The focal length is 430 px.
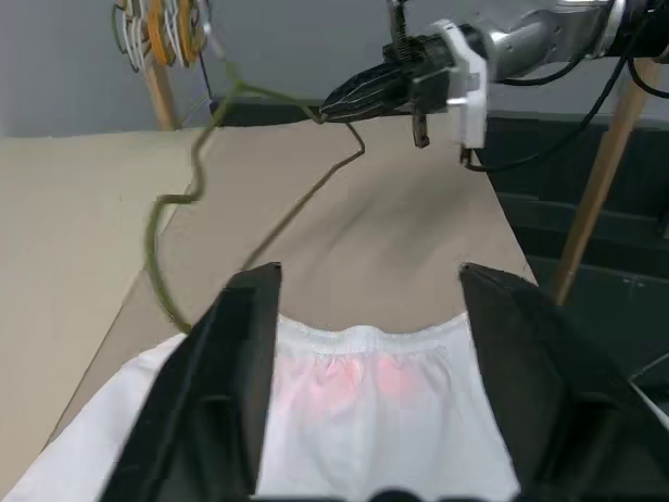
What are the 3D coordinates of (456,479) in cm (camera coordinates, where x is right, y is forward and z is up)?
(7.2, 24.9, -13.4)

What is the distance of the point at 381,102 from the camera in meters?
0.342

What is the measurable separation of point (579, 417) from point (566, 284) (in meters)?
0.968

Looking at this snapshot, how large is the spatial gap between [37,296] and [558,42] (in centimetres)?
53.1

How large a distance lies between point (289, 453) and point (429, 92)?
0.272 meters

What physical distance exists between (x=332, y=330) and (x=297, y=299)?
0.051m

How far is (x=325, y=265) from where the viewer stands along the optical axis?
16.86 inches

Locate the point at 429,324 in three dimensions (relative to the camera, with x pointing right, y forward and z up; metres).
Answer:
(0.079, 0.359, -0.061)

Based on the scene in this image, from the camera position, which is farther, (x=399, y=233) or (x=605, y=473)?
(x=399, y=233)

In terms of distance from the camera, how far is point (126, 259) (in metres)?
0.459

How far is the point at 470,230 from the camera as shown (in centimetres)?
45.7

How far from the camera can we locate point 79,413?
0.284 meters

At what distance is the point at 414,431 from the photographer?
0.891 ft

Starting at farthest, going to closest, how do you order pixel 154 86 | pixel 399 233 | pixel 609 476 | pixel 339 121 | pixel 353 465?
pixel 154 86 > pixel 399 233 > pixel 339 121 > pixel 353 465 > pixel 609 476

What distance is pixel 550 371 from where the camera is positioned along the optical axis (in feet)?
0.221

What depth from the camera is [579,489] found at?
0.065 metres

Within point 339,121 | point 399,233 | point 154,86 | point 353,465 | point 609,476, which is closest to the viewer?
point 609,476

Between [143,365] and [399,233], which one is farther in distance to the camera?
[399,233]

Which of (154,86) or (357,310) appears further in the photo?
(154,86)

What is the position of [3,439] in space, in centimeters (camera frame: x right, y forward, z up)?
(-23.9, 30.1, -13.6)

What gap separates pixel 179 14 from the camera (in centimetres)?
55.2

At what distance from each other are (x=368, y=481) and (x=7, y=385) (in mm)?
299

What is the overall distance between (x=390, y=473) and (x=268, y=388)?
0.680 ft
